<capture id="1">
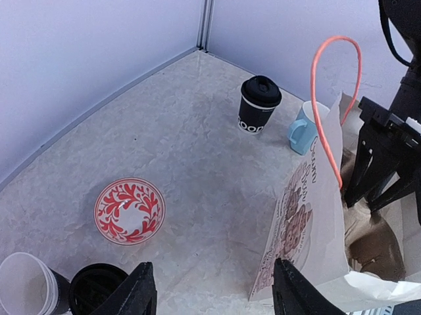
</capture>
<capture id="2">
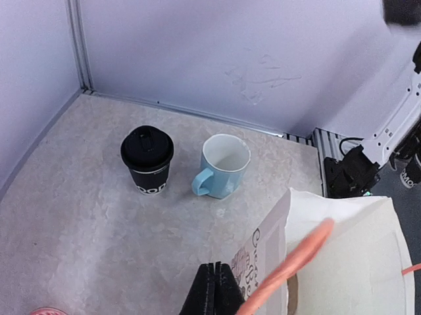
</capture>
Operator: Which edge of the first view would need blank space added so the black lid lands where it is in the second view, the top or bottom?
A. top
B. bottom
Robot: A
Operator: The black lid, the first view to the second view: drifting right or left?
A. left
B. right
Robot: A
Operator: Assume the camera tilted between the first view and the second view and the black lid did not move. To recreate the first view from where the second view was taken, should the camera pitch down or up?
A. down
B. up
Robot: A
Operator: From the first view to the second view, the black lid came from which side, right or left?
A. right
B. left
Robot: A
